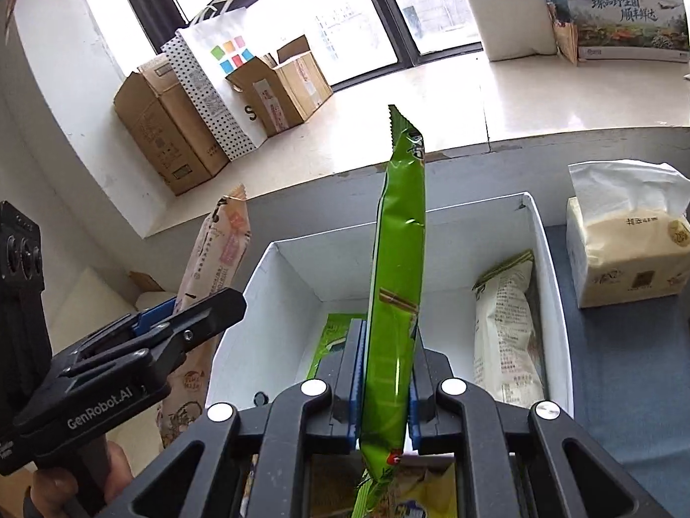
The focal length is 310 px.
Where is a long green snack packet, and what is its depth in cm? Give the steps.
Pixel: (392, 319)
Opposite edges: (368, 315), (417, 320)
Size in pixels = sqrt((417 - 368)**2 + (320 - 315)**2) = 49 px
Actual size ~ 1.5 cm
Distance from the camera = focal length * actual size / size in pixels = 310 * 1.5 / 49 = 9.5 cm
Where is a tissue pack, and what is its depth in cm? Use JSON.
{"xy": [632, 243], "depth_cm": 20.3}
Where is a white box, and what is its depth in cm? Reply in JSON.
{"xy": [304, 279], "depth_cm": 38.7}
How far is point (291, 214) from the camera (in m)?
0.470
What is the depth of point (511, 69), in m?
0.464
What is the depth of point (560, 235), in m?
0.338
